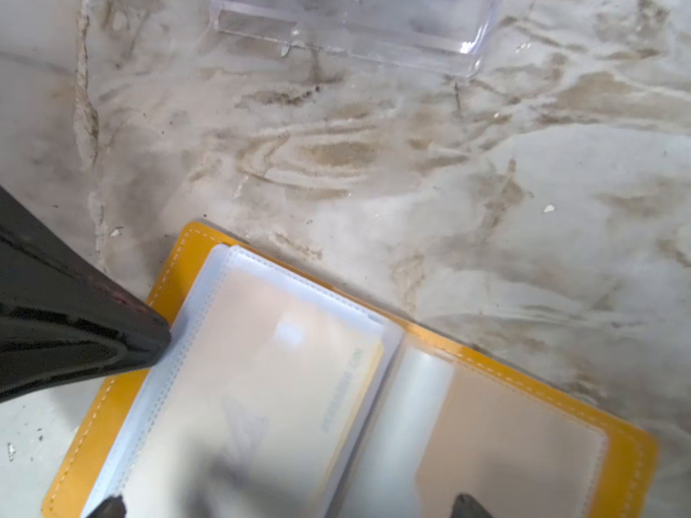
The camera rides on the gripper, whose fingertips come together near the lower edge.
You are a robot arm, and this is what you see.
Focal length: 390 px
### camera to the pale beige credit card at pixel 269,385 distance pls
11.8 centimetres

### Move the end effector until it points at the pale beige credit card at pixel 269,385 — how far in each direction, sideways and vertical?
Left: 0.4 centimetres, up: 1.1 centimetres

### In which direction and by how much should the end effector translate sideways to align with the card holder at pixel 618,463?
Right: 9.4 centimetres

